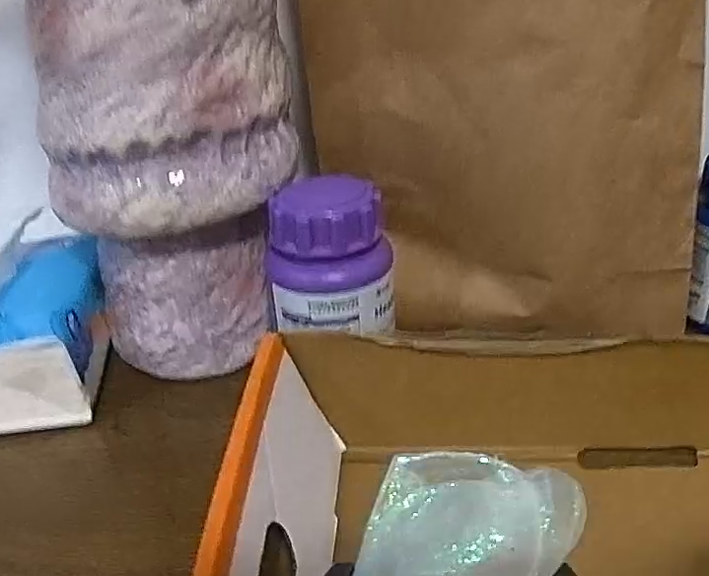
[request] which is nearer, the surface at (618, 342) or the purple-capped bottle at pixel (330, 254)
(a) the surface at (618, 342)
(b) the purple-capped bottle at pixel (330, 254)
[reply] a
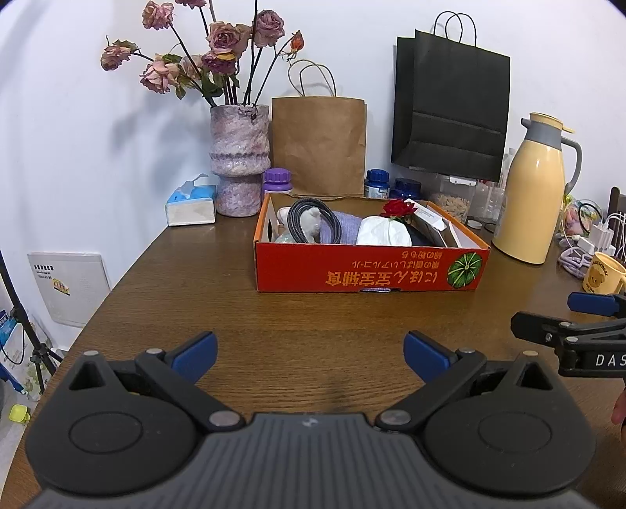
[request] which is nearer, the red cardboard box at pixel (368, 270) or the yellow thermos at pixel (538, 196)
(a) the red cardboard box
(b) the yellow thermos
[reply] a
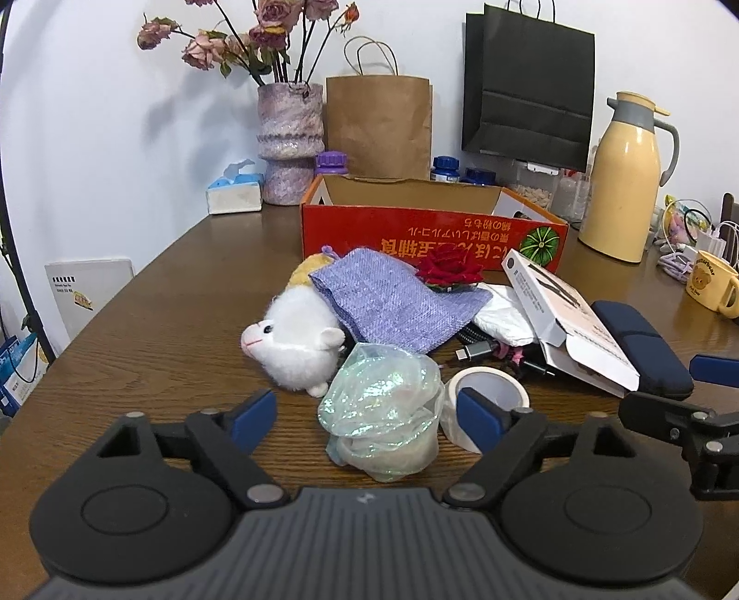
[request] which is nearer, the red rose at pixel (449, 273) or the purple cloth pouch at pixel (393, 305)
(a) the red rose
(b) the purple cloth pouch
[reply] b
